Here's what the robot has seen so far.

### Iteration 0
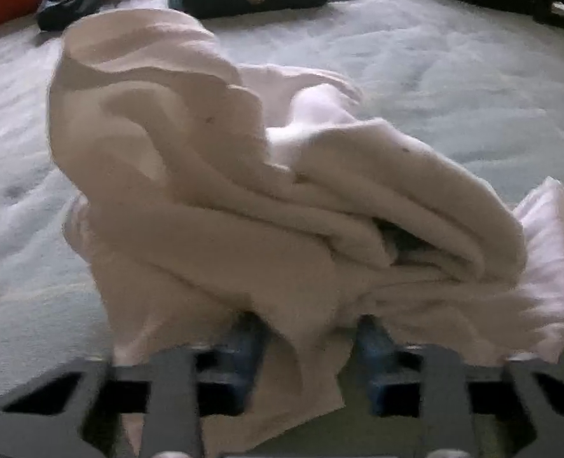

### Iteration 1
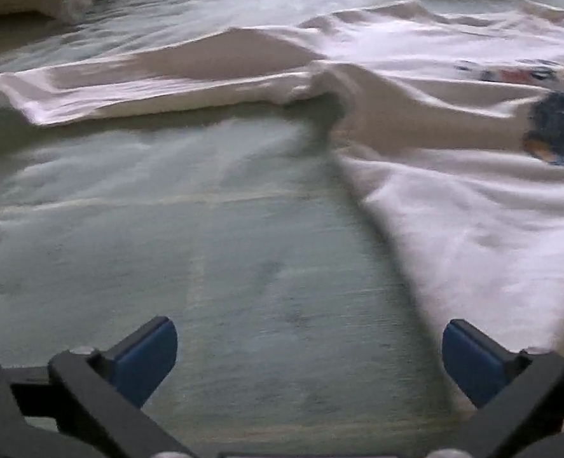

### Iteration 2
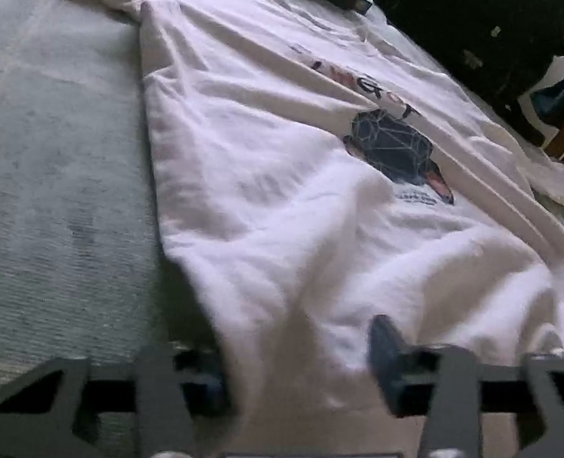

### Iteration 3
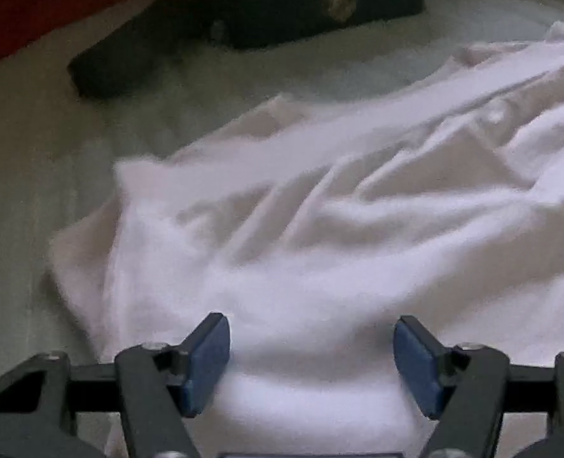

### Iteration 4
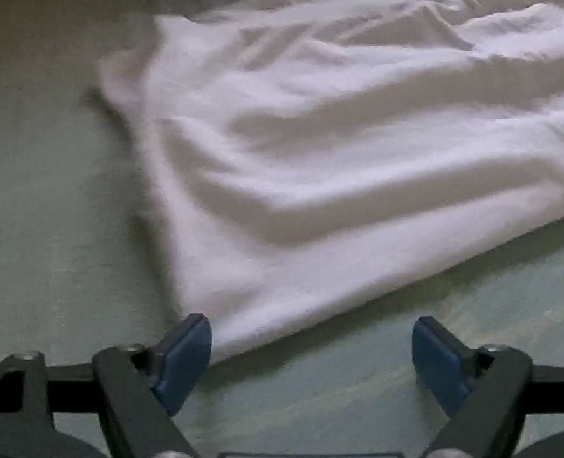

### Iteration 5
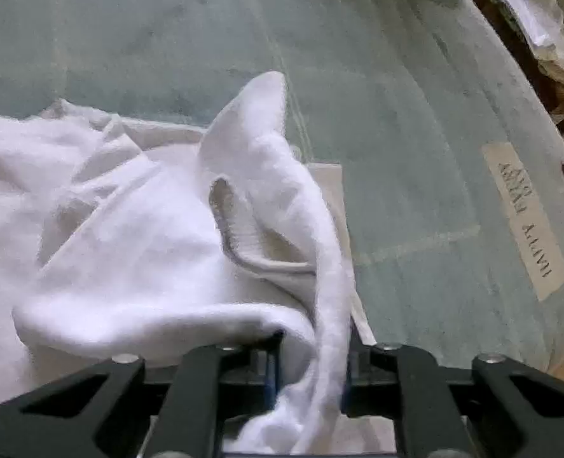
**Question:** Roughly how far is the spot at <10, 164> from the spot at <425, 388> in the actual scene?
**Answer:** 0.178 metres

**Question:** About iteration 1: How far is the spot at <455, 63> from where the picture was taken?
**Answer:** 0.369 metres

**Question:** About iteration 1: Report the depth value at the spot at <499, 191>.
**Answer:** 0.257 metres

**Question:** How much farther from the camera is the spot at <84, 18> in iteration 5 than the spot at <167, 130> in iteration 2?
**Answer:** 0.069 metres

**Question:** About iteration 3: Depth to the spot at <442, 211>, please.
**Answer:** 0.206 metres

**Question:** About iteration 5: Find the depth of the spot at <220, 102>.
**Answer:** 0.290 metres

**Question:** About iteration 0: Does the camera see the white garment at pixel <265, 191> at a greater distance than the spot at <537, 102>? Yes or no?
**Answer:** No

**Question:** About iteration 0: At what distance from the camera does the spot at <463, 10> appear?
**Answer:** 0.589 metres

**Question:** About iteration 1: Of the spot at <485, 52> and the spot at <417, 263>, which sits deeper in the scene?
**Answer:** The spot at <485, 52>

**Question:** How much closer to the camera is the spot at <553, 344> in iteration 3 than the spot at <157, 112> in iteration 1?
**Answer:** 0.207 metres

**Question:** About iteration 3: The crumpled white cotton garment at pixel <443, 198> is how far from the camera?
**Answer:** 0.214 metres

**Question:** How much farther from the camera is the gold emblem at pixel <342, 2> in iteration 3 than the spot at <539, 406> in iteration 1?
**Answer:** 0.327 metres

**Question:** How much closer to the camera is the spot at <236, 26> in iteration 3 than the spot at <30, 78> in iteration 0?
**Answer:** 0.081 metres

